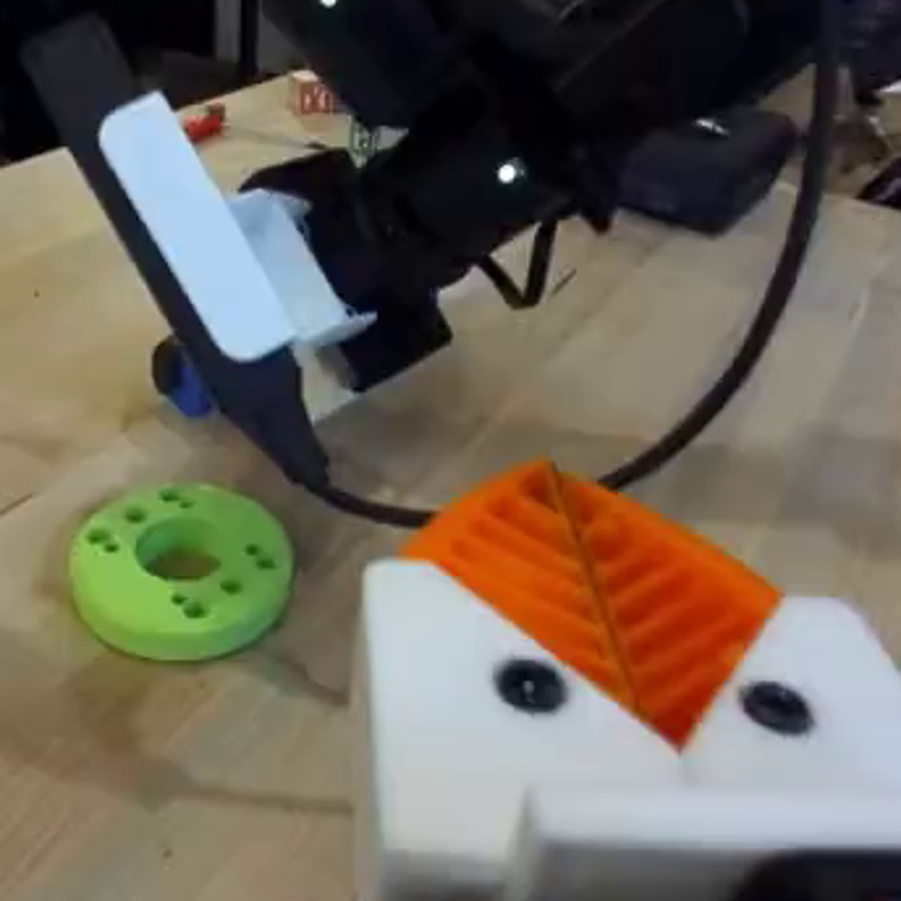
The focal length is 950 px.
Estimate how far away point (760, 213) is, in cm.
79.5
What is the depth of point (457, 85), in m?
0.341
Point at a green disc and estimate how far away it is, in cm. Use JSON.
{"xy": [182, 561], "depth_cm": 40.0}
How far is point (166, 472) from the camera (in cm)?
45.6
